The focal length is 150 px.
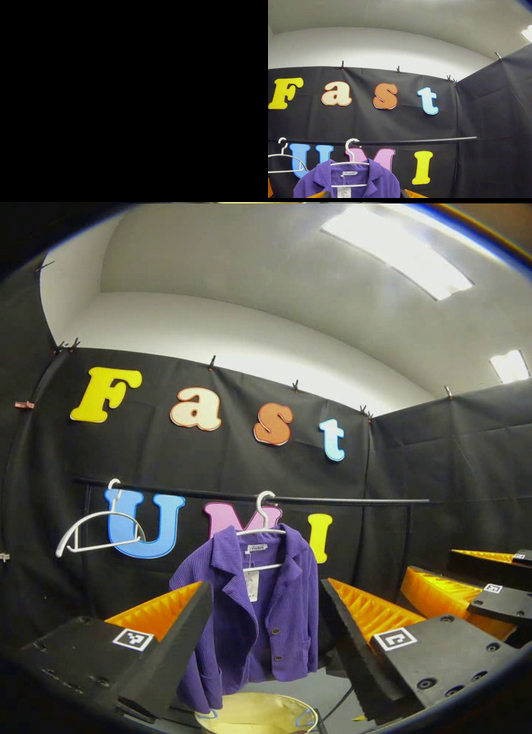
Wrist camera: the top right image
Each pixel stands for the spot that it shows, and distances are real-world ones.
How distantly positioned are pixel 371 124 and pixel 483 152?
966 millimetres

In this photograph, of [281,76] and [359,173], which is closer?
[359,173]

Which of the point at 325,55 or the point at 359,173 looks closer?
the point at 359,173

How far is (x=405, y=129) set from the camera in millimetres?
1091

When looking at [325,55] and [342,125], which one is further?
[325,55]

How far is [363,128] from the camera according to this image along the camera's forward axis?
0.98m

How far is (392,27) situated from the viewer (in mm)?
2276

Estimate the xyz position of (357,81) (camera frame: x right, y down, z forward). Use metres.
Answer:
(-0.345, -0.176, 1.181)

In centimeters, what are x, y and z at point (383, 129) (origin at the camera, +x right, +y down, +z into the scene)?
(-11.9, 25.0, 103.0)

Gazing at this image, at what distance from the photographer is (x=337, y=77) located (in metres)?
1.13

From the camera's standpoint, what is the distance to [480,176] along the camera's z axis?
2.991ft

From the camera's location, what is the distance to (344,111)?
100.4 cm

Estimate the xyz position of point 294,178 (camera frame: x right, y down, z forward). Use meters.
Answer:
(-0.704, 0.601, 0.660)

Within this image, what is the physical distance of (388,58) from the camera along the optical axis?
6.138 ft

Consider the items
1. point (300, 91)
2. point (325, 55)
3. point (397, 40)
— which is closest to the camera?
point (300, 91)

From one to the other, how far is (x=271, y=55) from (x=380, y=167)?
2.13m

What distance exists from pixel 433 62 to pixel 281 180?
94.94 inches

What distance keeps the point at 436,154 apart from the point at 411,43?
190.5 cm

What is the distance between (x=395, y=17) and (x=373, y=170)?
2436mm

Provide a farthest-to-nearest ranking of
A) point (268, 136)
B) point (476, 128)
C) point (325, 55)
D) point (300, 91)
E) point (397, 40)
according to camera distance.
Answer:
point (397, 40)
point (325, 55)
point (476, 128)
point (300, 91)
point (268, 136)

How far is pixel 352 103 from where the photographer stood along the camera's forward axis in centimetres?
105.8

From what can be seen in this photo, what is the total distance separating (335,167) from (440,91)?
1.25 m

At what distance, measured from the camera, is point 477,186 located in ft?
2.88
